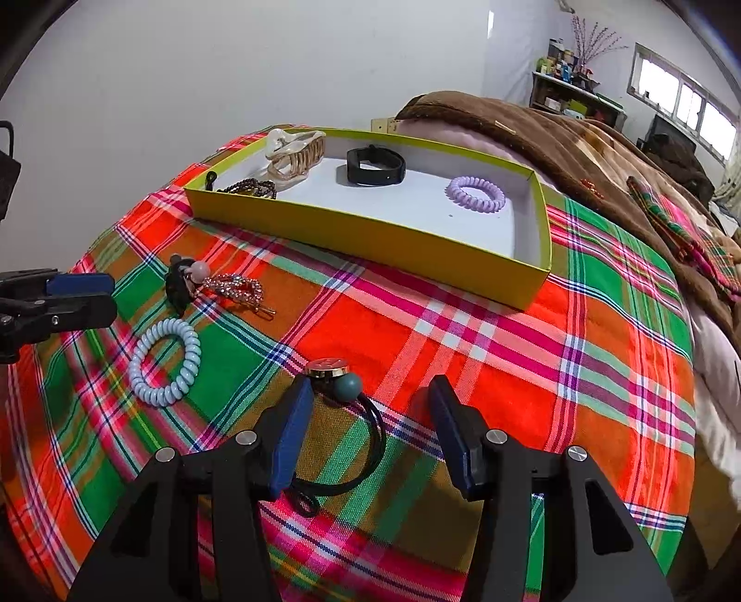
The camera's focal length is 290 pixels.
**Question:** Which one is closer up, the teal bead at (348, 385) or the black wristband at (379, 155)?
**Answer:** The teal bead.

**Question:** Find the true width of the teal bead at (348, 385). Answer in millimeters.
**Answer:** 12mm.

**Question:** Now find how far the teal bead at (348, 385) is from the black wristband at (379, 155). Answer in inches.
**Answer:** 9in.

